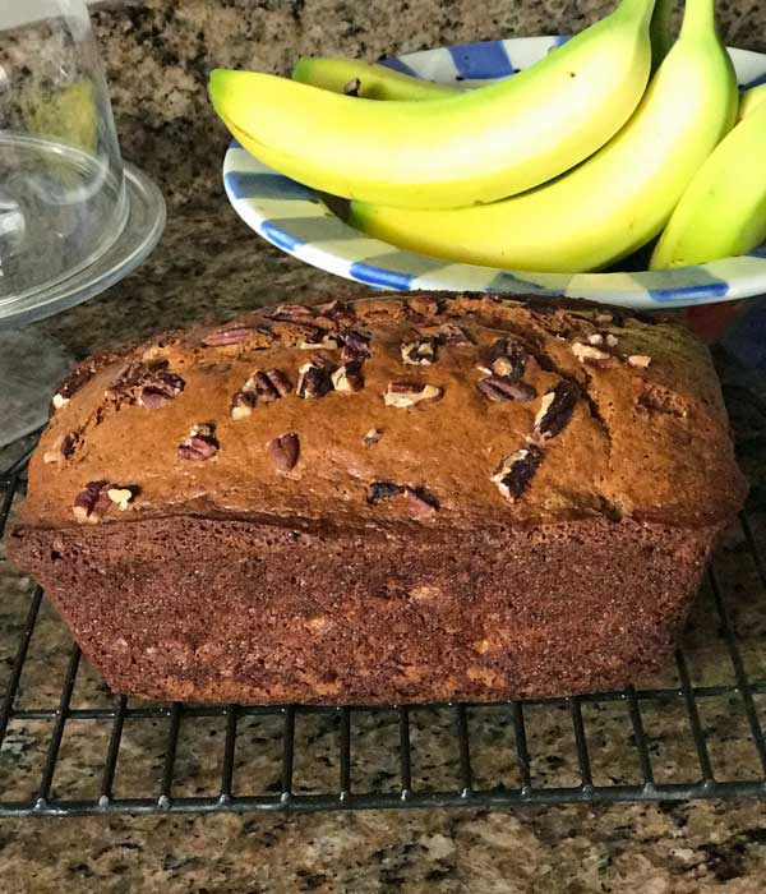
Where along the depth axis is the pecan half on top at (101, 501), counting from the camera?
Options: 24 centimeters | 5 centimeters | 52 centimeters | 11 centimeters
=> 52 centimeters
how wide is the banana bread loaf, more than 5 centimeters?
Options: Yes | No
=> Yes
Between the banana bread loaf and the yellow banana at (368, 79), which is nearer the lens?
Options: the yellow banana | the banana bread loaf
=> the banana bread loaf
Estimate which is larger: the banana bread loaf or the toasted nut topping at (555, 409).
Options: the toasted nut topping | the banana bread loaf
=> the banana bread loaf
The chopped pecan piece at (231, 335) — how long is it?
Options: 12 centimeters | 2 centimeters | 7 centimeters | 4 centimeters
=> 2 centimeters
